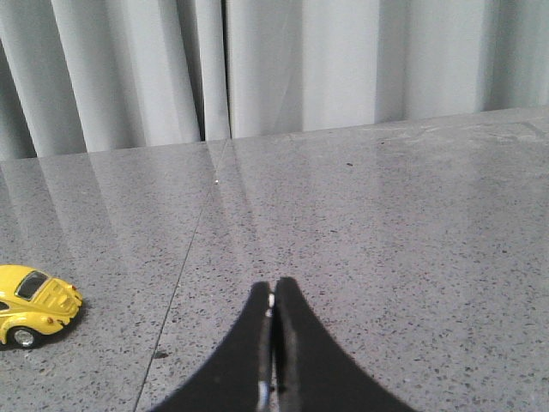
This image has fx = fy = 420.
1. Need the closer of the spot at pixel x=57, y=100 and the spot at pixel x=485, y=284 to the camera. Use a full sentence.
Of the spot at pixel x=57, y=100 and the spot at pixel x=485, y=284, the camera is closer to the spot at pixel x=485, y=284.
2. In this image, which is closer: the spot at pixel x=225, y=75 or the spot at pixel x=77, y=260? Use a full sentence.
Between the spot at pixel x=225, y=75 and the spot at pixel x=77, y=260, the one closer to the camera is the spot at pixel x=77, y=260.
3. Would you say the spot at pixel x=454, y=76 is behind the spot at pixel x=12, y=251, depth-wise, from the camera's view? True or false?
true
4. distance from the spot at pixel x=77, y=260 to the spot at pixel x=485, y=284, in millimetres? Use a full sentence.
Between the spot at pixel x=77, y=260 and the spot at pixel x=485, y=284, the distance is 312 mm.
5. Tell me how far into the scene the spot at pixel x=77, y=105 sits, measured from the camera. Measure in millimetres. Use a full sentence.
The spot at pixel x=77, y=105 has a depth from the camera of 679 mm.
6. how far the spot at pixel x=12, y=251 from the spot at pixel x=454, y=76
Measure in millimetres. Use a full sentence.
Going straight from the spot at pixel x=12, y=251 to the spot at pixel x=454, y=76 covers 642 mm.
